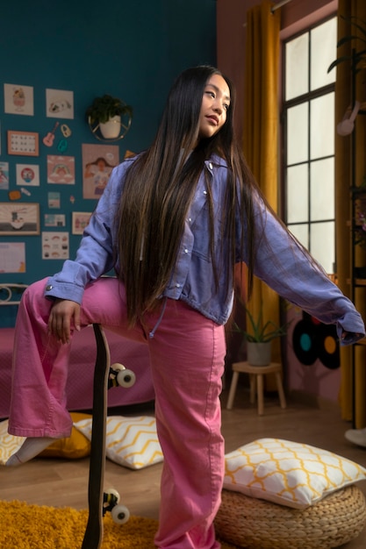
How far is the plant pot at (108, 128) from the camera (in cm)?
447.7
